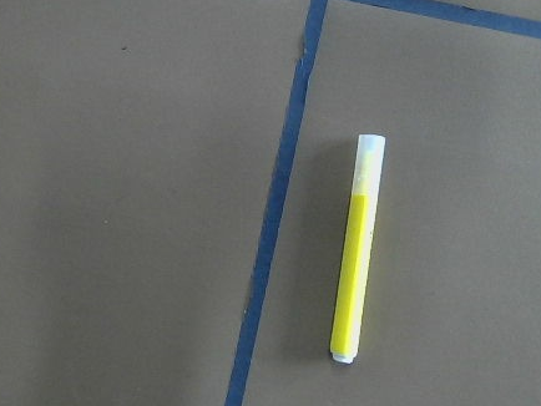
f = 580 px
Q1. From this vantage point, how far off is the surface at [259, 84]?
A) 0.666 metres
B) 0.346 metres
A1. B) 0.346 metres

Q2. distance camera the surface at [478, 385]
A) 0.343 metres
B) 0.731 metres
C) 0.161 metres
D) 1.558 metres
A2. A) 0.343 metres

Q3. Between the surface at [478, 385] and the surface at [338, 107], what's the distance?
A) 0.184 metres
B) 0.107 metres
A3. A) 0.184 metres

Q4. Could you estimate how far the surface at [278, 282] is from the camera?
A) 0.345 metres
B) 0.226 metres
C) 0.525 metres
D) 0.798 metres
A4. A) 0.345 metres

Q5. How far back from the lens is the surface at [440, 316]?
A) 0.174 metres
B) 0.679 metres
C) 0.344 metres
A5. C) 0.344 metres

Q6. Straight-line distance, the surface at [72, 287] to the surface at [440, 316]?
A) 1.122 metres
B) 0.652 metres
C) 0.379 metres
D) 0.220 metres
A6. D) 0.220 metres

